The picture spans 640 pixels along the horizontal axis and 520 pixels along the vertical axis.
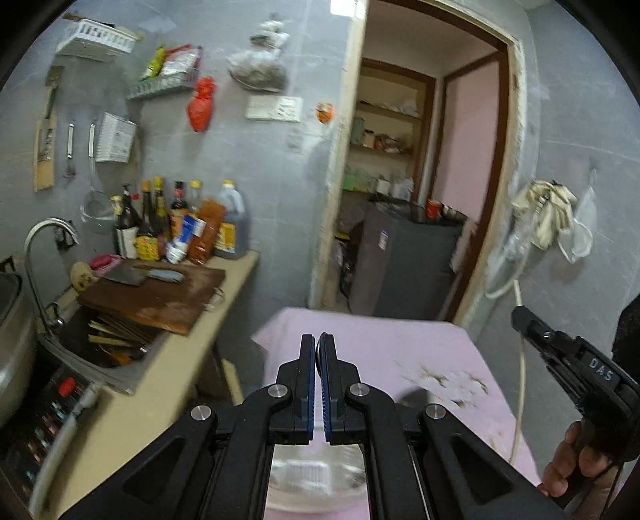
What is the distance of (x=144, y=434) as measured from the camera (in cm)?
23.5

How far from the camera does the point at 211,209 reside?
70.4 centimetres

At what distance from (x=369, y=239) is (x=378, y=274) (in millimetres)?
265

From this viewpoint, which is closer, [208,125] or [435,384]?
[435,384]

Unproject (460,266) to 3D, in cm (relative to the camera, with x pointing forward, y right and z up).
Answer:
(121.9, 80.9, 6.9)

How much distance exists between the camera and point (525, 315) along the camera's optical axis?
0.452 ft

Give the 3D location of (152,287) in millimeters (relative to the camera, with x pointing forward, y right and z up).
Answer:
(515, -407, -20)

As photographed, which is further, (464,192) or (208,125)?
(464,192)

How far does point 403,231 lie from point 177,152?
108.2cm

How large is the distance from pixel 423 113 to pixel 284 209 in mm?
1745

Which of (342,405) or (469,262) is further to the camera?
(469,262)

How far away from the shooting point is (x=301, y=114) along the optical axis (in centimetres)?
65.2

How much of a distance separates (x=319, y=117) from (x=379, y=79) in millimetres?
1635

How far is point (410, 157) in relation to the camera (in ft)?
6.153

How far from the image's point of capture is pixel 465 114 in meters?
1.171

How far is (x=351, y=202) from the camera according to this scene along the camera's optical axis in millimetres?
2026

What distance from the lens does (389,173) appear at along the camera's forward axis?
1.993 metres

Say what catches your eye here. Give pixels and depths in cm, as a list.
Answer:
- sink [116, 340]: 44.3 cm
